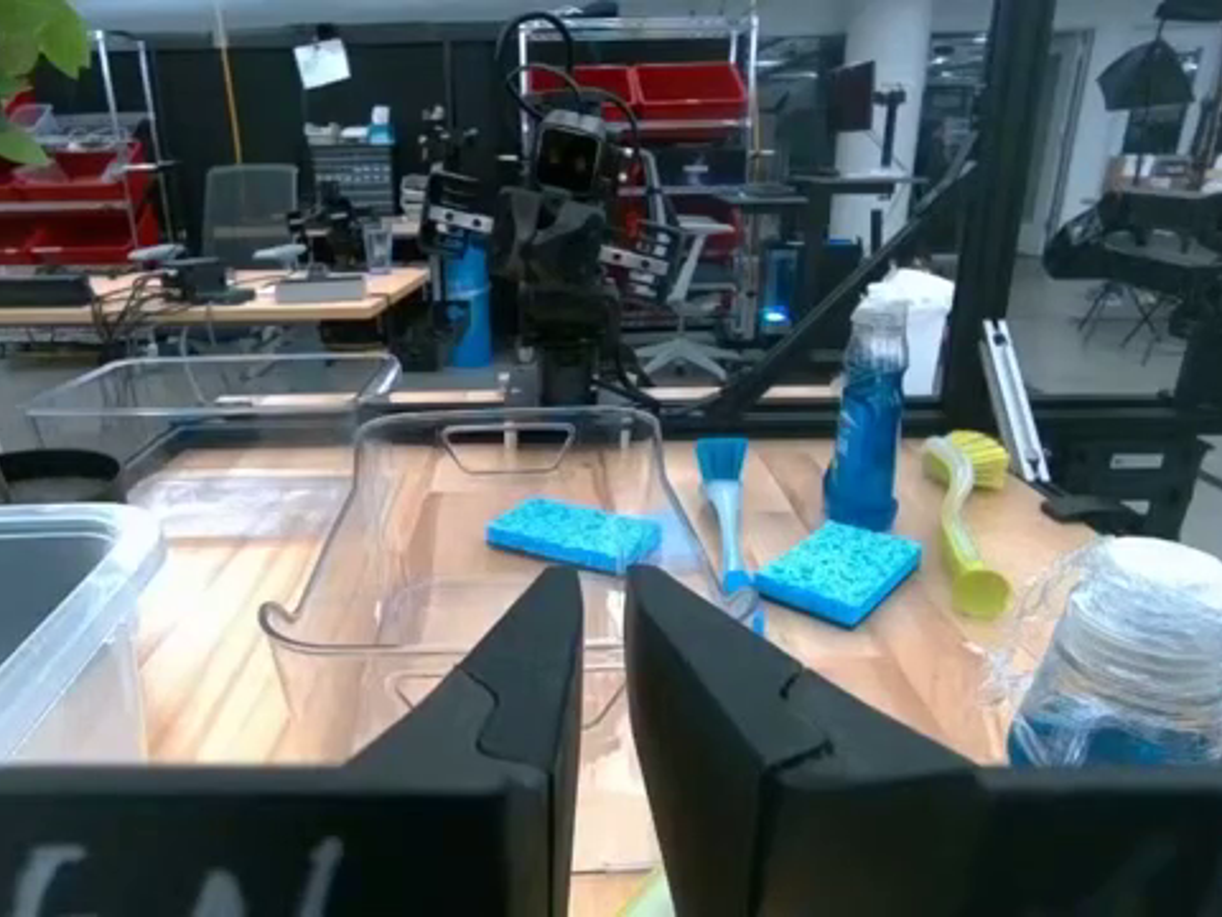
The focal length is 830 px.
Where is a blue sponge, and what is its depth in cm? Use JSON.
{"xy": [594, 538], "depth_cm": 53.5}
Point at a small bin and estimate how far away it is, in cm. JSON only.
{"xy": [686, 90], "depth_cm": 429.4}
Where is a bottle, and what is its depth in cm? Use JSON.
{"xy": [861, 505], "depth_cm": 56.3}
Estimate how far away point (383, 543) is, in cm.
56.3
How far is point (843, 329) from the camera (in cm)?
72.7
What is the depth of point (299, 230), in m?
2.439
